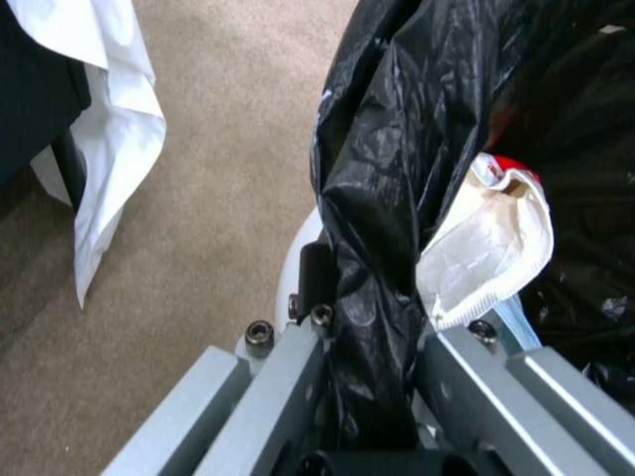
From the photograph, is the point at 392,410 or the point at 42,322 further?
the point at 42,322

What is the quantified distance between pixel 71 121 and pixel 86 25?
0.116 m

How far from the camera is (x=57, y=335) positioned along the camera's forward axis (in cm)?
43.2

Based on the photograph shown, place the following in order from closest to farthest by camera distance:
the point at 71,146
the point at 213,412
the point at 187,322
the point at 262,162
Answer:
the point at 213,412
the point at 71,146
the point at 187,322
the point at 262,162

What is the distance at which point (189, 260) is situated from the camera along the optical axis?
0.535m

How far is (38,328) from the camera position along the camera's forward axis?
0.429m

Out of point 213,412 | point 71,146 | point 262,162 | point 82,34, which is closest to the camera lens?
point 213,412

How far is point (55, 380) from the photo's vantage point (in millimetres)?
410

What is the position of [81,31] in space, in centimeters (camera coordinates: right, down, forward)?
(-20.4, -13.4, 28.2)

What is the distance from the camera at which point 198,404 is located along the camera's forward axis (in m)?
0.070

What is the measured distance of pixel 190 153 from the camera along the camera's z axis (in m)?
0.630

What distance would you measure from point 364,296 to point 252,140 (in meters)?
0.645

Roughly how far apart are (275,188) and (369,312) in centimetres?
58.1

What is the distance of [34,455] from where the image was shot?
1.224ft

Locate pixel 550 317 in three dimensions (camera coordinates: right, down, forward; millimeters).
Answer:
(156, 41, 212)

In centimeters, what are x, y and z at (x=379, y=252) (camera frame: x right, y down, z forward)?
(1.8, 0.4, 9.0)

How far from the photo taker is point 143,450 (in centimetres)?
6.1

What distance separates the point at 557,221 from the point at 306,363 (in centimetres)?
19.6

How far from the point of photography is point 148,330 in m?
0.470

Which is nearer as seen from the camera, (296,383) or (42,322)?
(296,383)

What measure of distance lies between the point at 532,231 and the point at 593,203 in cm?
6.1

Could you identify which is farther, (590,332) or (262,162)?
(262,162)

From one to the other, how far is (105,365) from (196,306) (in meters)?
0.130
